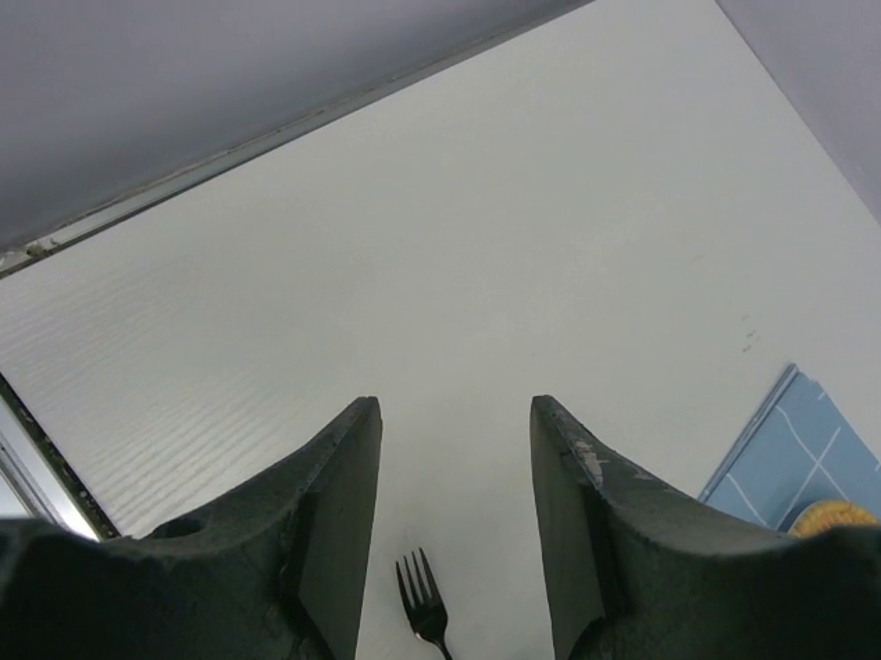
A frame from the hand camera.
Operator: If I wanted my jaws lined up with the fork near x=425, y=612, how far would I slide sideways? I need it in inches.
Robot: The lateral move that lines the hand up with the fork near x=425, y=612 is 0.8 in left.
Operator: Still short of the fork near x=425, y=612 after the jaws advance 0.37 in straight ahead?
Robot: Yes
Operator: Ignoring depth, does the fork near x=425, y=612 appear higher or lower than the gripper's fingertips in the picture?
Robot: The fork near x=425, y=612 is lower in the picture.
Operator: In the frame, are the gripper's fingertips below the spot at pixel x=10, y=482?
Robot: No.
